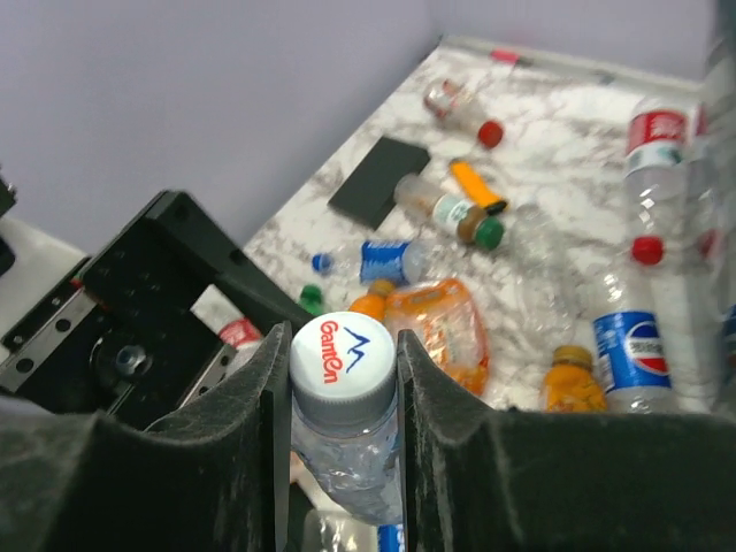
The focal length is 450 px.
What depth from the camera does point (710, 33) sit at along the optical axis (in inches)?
22.02

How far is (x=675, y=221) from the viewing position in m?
0.495

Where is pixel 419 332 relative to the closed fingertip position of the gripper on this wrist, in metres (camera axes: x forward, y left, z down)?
(0.393, -0.063, 0.045)

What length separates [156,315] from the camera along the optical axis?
0.214 m

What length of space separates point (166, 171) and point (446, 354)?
51.8 centimetres

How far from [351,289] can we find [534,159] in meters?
0.328

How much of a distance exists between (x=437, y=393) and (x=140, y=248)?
0.169 metres

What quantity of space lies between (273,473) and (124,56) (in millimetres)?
677

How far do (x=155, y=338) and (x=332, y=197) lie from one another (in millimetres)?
559

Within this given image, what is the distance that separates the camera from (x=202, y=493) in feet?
0.195

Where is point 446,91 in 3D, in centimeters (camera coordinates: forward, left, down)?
(71.8, -12.0, -30.1)

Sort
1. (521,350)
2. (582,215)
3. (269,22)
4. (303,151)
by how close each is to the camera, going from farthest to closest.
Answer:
(303,151) > (269,22) > (582,215) > (521,350)

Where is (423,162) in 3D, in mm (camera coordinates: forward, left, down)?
(721, -83, -187)

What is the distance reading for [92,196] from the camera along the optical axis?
653 millimetres

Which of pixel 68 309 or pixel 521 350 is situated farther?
pixel 521 350

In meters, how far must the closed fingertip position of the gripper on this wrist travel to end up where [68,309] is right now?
0.129

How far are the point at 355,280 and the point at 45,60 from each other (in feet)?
1.576

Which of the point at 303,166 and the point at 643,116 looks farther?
the point at 303,166

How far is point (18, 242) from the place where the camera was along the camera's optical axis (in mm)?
182

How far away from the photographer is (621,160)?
59.7 centimetres

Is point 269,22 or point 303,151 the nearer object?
point 269,22

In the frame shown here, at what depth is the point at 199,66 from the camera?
0.660 metres

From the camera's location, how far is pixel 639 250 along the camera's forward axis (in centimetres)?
48.6

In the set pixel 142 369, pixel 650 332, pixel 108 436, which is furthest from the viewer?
pixel 650 332

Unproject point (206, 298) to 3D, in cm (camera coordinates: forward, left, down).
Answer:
(79.0, 29.0, 3.4)

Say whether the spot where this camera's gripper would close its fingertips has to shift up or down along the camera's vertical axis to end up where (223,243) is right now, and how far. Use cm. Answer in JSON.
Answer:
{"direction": "up", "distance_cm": 3.7}

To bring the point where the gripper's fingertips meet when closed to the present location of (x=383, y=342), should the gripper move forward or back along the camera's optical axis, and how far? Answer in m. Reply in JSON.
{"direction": "back", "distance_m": 0.024}
